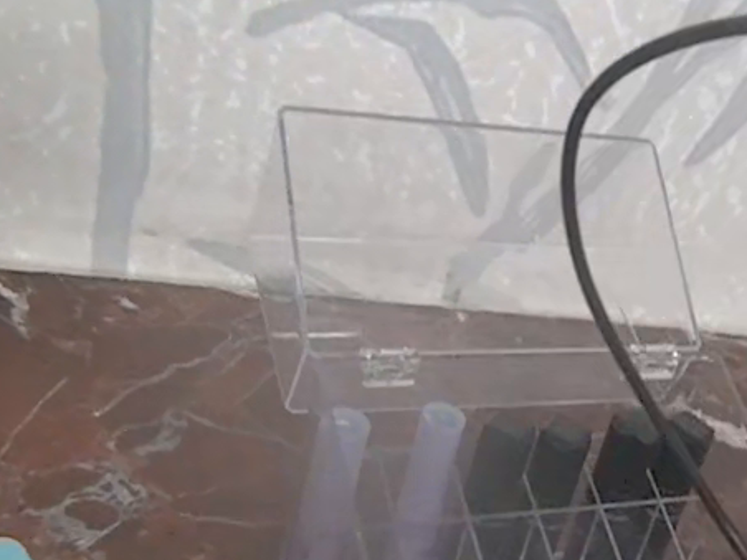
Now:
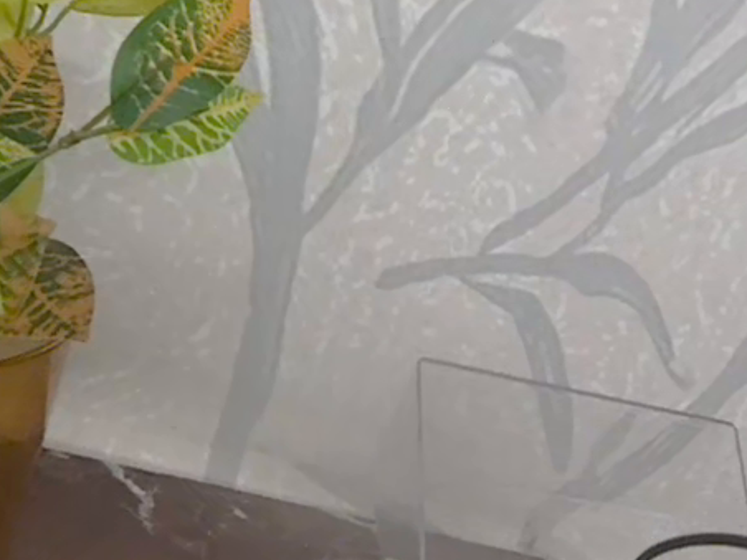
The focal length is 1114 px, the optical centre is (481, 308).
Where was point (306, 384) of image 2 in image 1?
[186, 153]
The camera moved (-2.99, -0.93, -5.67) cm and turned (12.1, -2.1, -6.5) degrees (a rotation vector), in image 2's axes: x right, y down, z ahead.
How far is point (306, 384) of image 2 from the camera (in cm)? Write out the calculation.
In image 1: (186, 153)
Lens distortion: small, but non-square pixels can throw off triangulation
Depth ≈ 67.5 cm
